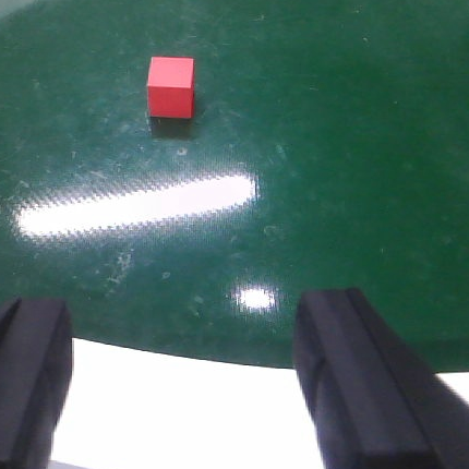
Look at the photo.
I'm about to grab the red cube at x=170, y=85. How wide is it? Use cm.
To grasp the red cube at x=170, y=85, the gripper must open about 3.7 cm.

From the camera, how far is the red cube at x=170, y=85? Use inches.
The depth of the red cube at x=170, y=85 is 16.4 in.

